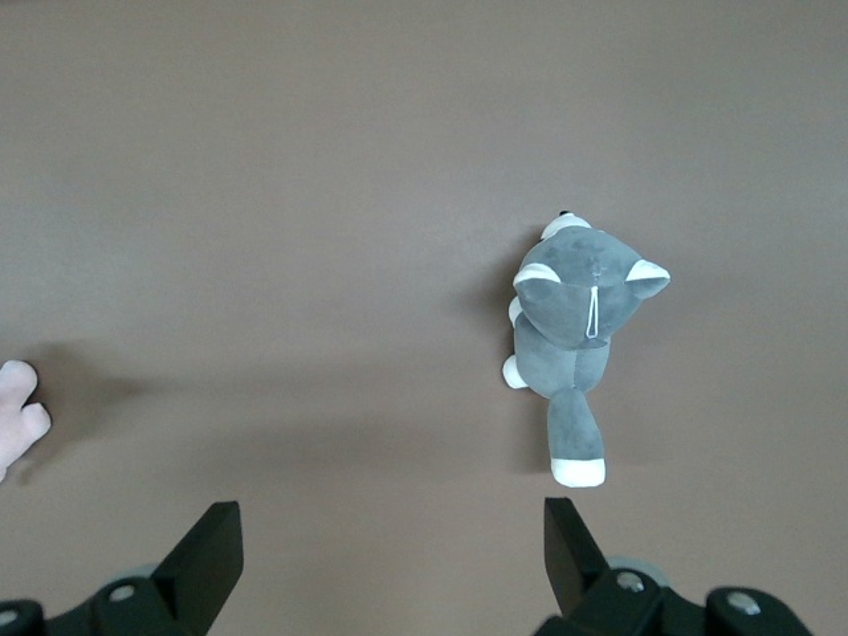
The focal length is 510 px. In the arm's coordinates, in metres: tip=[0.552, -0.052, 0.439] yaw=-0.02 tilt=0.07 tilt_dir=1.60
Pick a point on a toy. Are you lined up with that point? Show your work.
Toy: at (581, 284)
Going straight down, the gripper lands at: (416, 354)
Offset right in the picture ≈ 0.149 m
Offset up in the picture ≈ 0.078 m
Picture right, in the arm's axes = (cos(yaw), sin(yaw)) = (cos(-0.02), sin(-0.02)) = (1.000, -0.020)
Picture up, in the arm's axes = (-sin(yaw), cos(yaw)) = (0.020, 1.000)
Move = offset right × picture right + offset up × picture up = 0.149 × (1.000, -0.020) + 0.078 × (0.020, 1.000) = (0.151, 0.075) m
Target = tip + move = (0.552, -0.052) + (0.151, 0.075) = (0.703, 0.023) m
Length of the move = √(0.151² + 0.075²) = 0.169 m
Lined up (within 0.02 m)? 0.169 ≥ 0.02, so no
